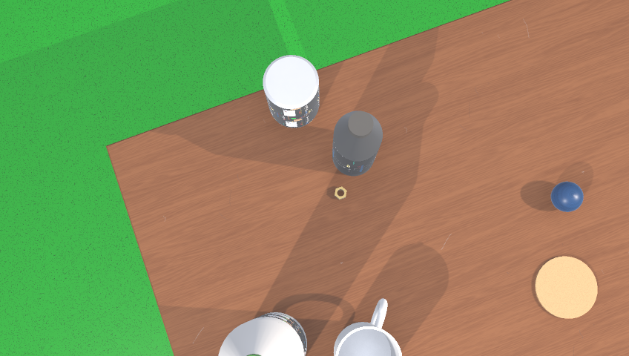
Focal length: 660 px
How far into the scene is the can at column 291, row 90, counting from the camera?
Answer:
86.0 centimetres
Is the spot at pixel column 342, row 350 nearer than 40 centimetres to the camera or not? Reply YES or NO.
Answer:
NO
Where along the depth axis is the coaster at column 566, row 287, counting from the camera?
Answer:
91.8 centimetres
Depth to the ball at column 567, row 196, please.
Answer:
90.2 centimetres
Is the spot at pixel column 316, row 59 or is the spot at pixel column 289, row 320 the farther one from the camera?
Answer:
the spot at pixel column 316, row 59
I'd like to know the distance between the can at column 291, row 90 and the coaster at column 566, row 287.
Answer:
46.8 centimetres
